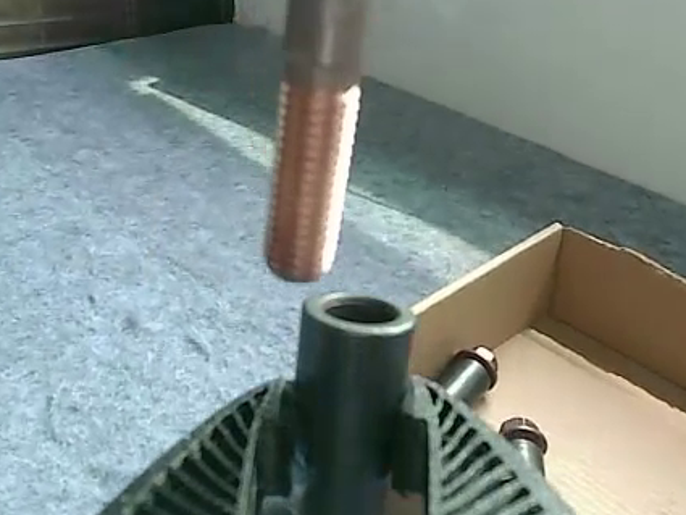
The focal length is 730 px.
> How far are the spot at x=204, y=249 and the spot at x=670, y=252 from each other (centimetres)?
approx. 26.5 cm
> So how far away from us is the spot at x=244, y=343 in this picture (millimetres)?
approx. 331 mm
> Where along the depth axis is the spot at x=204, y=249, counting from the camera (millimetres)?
approx. 396 mm
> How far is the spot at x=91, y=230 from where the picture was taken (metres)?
approx. 0.407 m
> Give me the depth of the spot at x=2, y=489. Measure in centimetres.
approx. 25.9 cm
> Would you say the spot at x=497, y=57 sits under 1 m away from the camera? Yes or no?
yes
